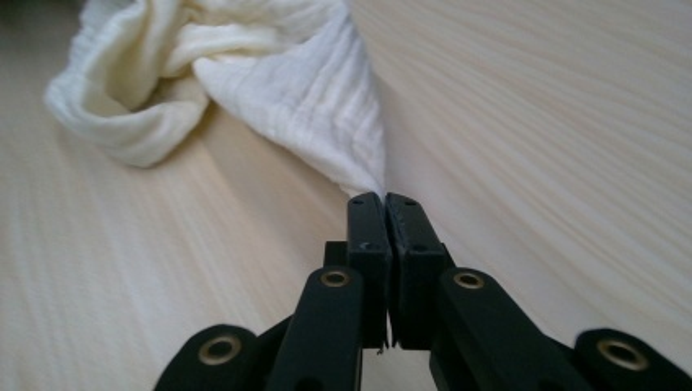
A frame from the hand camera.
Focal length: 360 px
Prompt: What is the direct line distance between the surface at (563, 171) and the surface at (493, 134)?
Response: I'd say 3.7 cm.

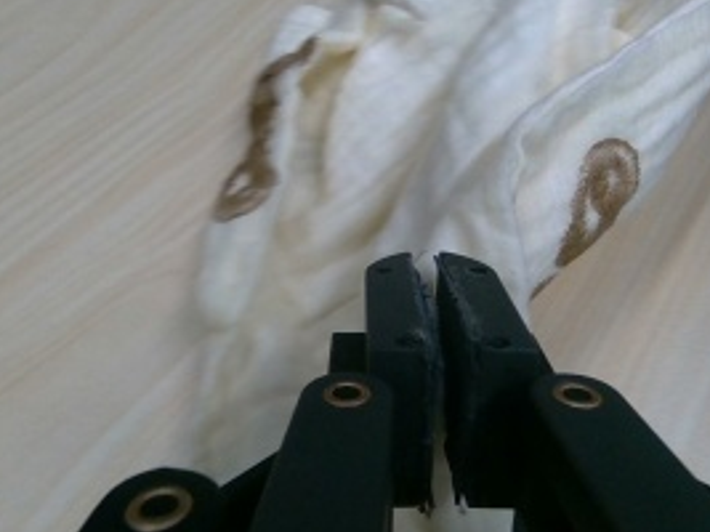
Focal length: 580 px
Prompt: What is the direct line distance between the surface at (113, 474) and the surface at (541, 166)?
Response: I'd say 12.5 cm.

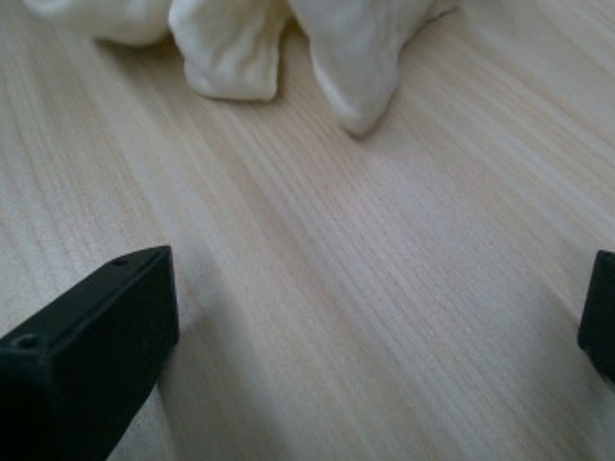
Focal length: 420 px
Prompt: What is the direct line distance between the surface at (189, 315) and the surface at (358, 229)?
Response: I'd say 4.7 cm.

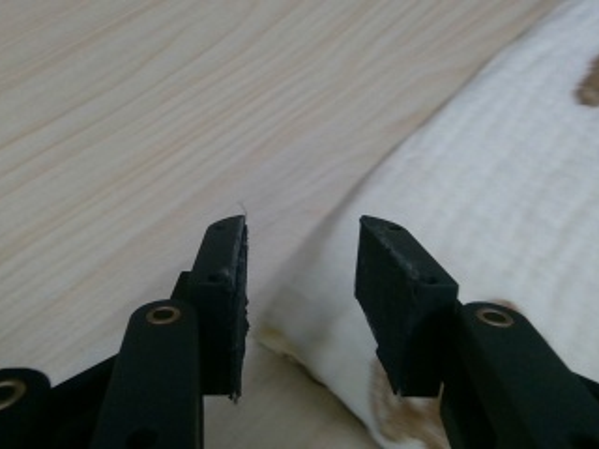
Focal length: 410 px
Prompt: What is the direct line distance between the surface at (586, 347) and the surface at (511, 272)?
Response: I'd say 3.3 cm.

